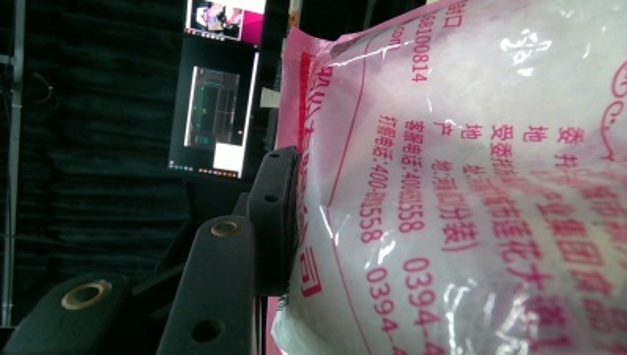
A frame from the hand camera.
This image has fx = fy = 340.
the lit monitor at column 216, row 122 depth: 1.57 m
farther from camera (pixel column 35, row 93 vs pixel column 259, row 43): pixel column 35, row 93
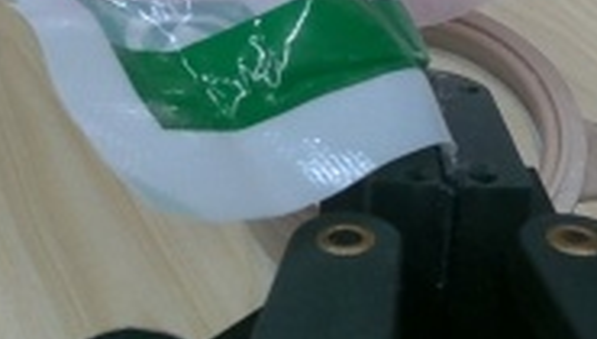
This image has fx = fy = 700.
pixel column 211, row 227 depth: 0.24 m
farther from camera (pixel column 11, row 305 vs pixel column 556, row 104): pixel column 11, row 305
